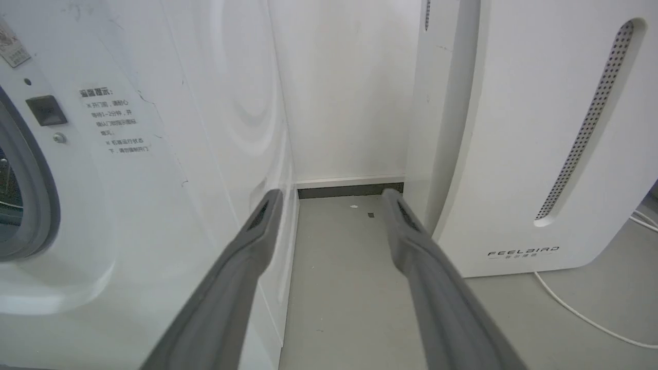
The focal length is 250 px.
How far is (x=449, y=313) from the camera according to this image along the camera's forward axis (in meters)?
0.06

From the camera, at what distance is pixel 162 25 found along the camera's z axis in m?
0.17

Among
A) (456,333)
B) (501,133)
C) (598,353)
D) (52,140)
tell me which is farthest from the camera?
(598,353)

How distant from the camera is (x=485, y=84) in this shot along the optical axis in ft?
1.03

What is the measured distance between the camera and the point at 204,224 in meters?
0.22

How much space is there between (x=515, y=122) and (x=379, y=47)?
0.39 m

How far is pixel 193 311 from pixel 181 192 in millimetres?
165

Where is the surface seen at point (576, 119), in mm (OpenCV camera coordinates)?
(340, -86, 334)

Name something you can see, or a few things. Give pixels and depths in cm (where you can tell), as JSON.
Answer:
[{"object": "washing machine", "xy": [154, 154], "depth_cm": 18.2}, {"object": "white cable", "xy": [598, 327]}, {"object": "white FEELBIRD appliance", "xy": [539, 154], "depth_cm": 36.4}]

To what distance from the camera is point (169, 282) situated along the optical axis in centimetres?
26.8

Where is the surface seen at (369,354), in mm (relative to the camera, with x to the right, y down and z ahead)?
(77, 321, 466)

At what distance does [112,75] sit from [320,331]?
0.52 m

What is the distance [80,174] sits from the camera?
215 millimetres

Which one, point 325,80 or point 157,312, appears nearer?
point 157,312

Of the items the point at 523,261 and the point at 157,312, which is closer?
the point at 157,312

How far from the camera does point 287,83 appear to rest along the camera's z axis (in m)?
0.65

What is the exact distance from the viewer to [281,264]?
0.50 metres

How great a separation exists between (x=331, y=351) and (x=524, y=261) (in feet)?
1.45
